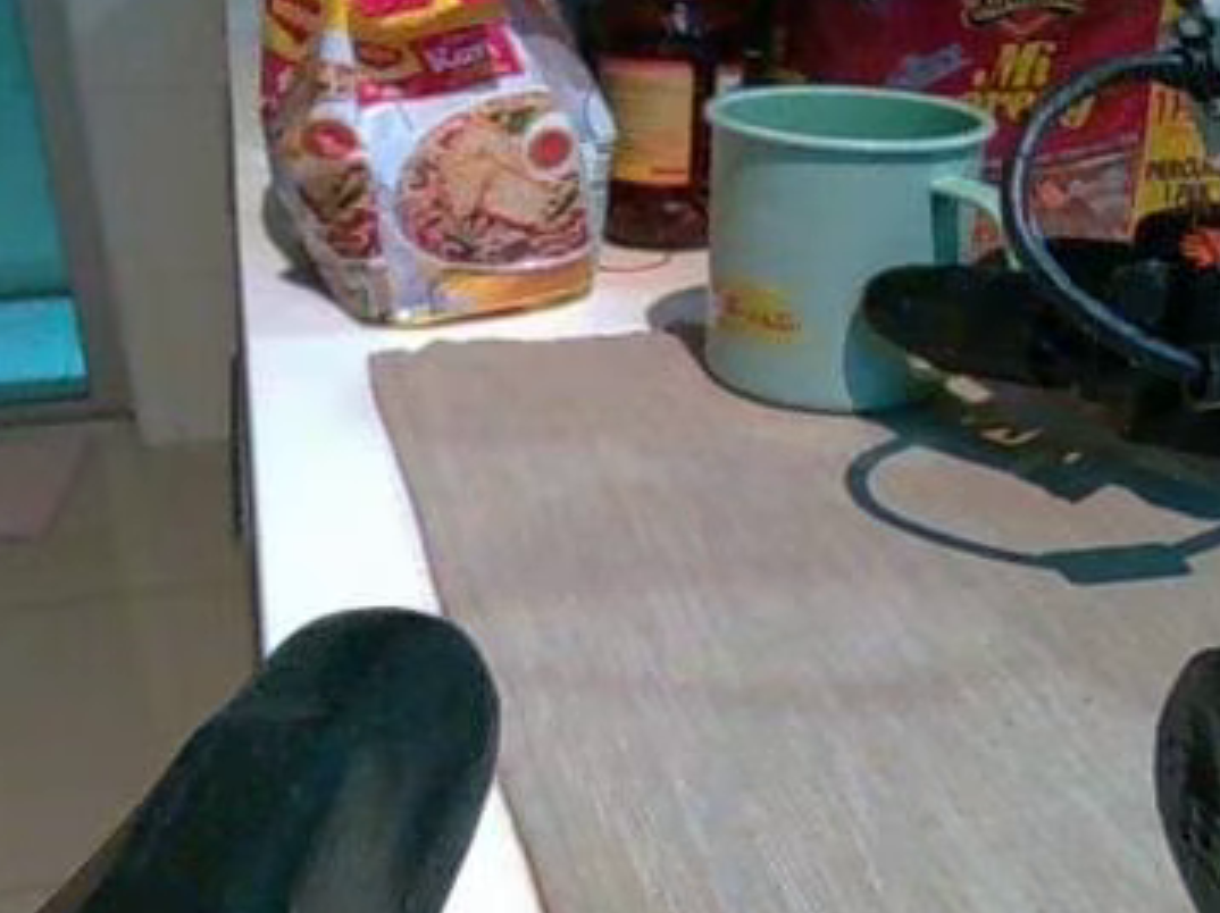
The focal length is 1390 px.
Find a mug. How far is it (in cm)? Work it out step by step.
Pixel: (833, 240)
Opposite edges: (711, 248), (963, 252)
Size in pixels = sqrt((963 - 711)^2 + (252 - 248)^2) = 252 px
Actual size: about 7.5 cm
Distance = focal length * actual size / size in pixels = 1390 * 7.5 / 252 = 41.4 cm
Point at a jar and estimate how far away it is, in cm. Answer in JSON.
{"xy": [673, 39], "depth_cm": 51.4}
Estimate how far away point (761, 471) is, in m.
0.38
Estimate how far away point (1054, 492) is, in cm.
36.9
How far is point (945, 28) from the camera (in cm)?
48.8
